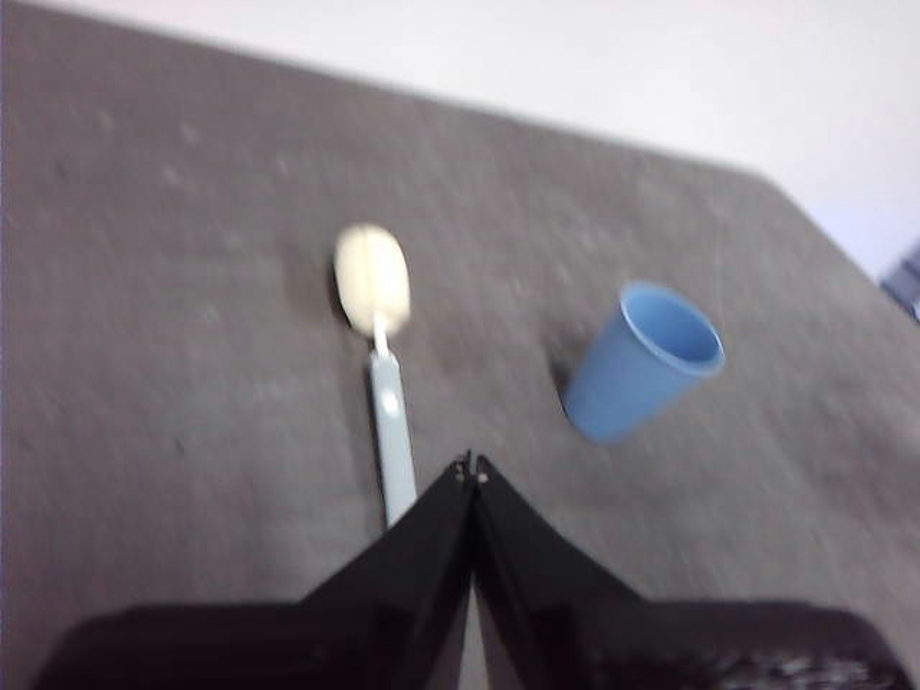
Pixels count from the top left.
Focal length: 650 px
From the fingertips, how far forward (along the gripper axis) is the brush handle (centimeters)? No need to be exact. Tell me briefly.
The brush handle: 24 cm.

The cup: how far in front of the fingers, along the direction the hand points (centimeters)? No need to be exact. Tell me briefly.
29 cm more.

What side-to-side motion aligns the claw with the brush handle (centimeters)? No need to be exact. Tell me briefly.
5 cm left to line up with the brush handle.

